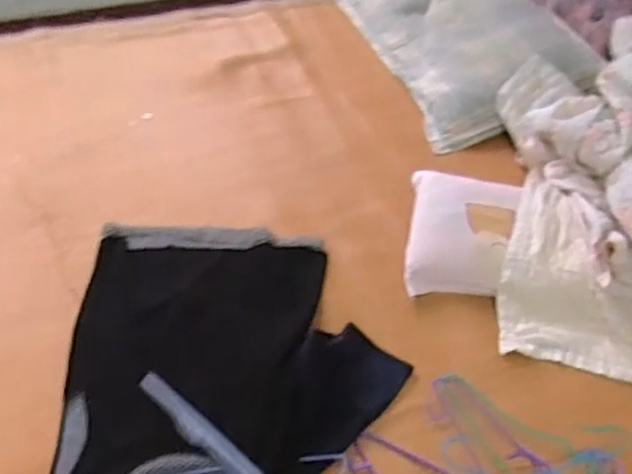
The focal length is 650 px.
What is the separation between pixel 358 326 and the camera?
1.080 metres

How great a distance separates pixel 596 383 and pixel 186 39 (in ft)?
3.964

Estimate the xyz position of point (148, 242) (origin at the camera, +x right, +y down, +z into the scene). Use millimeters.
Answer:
(-295, 8, 1207)

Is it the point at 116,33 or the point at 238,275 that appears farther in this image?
the point at 116,33

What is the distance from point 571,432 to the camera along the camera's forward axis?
0.964m

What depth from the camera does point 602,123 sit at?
1.158 m

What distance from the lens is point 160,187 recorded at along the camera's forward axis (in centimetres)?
132.3

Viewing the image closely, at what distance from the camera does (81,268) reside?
3.839 feet

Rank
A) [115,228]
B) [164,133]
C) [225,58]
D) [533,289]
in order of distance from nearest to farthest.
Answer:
1. [533,289]
2. [115,228]
3. [164,133]
4. [225,58]

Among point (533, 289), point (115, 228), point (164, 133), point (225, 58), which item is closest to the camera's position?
point (533, 289)

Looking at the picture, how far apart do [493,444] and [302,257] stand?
47.1 cm

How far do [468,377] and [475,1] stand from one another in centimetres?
97.4

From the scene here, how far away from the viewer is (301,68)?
5.180 ft

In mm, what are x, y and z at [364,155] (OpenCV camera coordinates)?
(106, -175, 1397)

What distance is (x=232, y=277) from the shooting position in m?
1.173

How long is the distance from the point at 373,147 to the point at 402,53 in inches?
13.92

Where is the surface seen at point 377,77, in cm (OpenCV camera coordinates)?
(14.6, -37.9, 153.4)

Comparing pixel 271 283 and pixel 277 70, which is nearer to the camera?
pixel 271 283

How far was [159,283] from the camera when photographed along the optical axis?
116.1 centimetres

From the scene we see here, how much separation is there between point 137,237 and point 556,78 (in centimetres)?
92.7

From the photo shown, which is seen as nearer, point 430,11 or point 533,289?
point 533,289

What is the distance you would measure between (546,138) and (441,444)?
640 millimetres

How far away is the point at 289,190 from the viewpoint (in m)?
1.344
